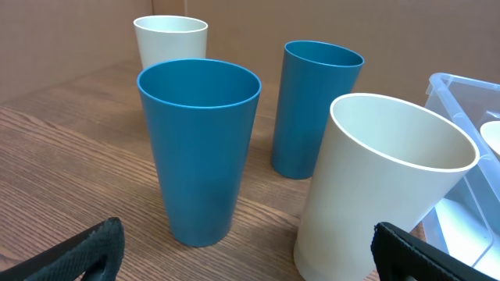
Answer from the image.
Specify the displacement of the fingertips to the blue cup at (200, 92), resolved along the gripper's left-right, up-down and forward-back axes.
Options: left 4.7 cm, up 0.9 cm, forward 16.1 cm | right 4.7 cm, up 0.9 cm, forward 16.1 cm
left 4.7 cm, up 0.9 cm, forward 16.1 cm
